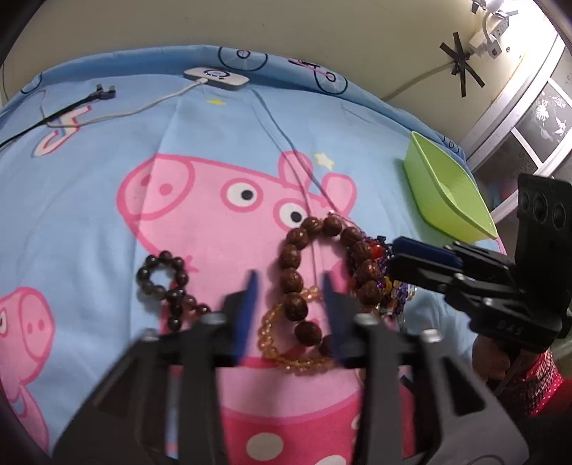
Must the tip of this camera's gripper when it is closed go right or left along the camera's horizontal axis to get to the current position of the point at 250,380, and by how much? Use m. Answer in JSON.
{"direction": "left", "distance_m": 0.022}

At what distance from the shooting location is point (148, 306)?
0.105 metres

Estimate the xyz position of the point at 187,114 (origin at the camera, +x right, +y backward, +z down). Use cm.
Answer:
(-11.2, -20.3, -12.4)

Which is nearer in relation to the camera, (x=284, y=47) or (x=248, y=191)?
(x=248, y=191)

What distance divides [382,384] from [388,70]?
0.496m

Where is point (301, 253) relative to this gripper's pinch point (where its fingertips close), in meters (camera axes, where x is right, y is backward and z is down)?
(0.009, -0.032, -0.015)

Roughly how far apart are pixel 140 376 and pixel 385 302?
165 mm

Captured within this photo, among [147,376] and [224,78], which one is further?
[224,78]

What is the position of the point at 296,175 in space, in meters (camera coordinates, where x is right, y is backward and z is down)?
(0.007, -0.205, -0.048)

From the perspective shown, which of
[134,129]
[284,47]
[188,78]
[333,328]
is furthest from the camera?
[284,47]

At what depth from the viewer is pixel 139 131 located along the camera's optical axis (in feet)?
0.555

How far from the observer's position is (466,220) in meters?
0.201

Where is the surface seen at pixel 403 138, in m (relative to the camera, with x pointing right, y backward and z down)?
(0.235, -0.383, -0.180)

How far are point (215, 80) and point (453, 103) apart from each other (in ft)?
1.915

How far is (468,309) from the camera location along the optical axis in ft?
0.284

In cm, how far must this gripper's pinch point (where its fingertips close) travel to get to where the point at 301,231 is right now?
4.4

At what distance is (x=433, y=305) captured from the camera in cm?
17.7

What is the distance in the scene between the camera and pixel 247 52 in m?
0.264

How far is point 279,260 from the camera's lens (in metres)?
0.149

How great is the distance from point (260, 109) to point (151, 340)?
10.75 inches

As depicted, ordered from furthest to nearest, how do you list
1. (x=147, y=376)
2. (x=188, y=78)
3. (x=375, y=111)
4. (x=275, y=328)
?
(x=375, y=111)
(x=188, y=78)
(x=275, y=328)
(x=147, y=376)

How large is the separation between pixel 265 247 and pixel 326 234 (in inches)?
2.04

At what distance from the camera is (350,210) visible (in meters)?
0.204

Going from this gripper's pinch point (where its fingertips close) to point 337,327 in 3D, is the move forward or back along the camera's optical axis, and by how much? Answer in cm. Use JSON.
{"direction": "back", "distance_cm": 5.5}

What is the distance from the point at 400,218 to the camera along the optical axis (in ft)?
0.752

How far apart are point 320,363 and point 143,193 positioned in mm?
174

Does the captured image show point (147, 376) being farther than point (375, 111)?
No
